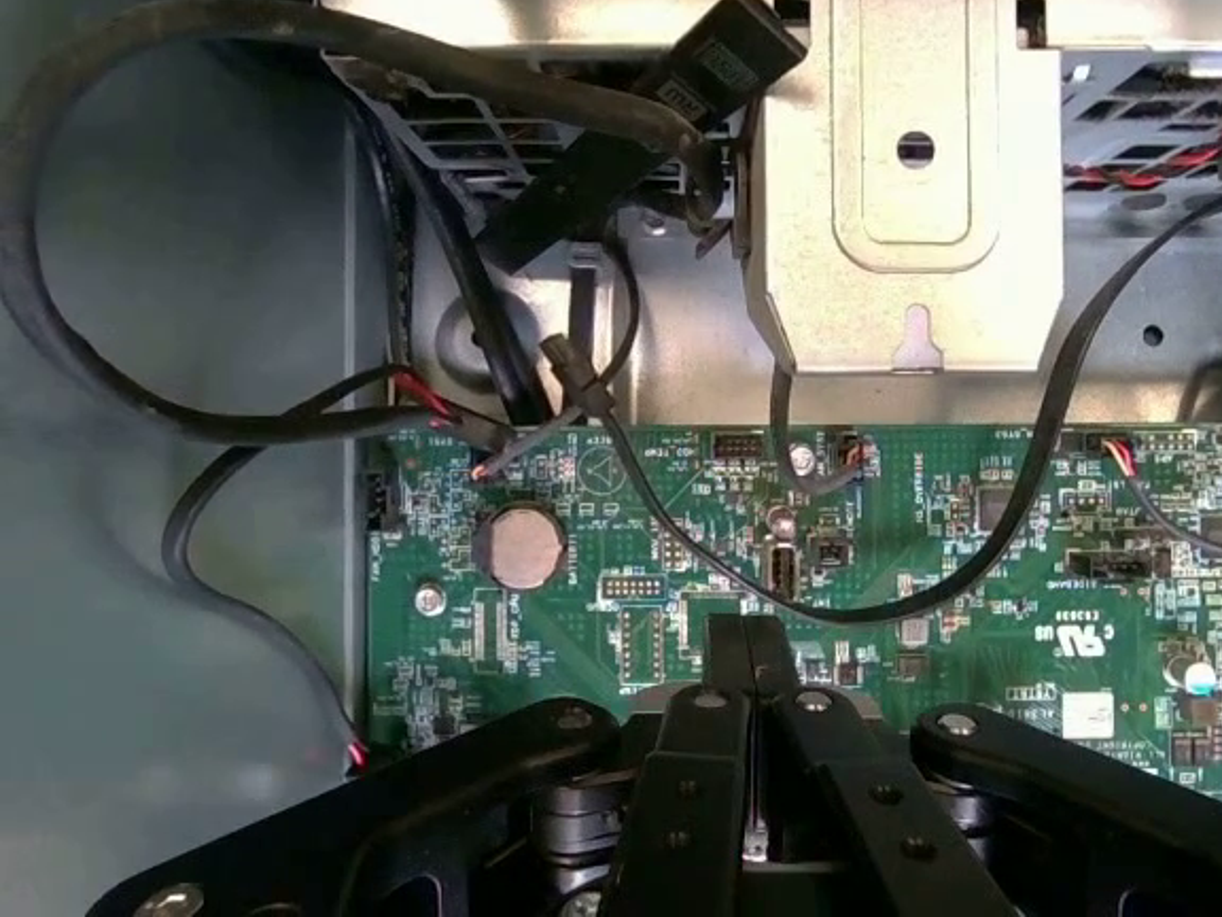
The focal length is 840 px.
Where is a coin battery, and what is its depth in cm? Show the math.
Location: (520, 542)
Opposite edges: (474, 547), (565, 547)
Size in pixels = 565 − 474 = 91 px
Physical size ≈ 2.3 cm
Depth = focal length × physical size ÷ size in pixels = 840 × 2.3 ÷ 91 = 21.2 cm
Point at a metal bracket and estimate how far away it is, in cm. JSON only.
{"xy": [915, 175], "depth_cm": 13.2}
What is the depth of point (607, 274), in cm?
23.0
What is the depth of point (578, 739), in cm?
10.1
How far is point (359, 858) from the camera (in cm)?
7.8
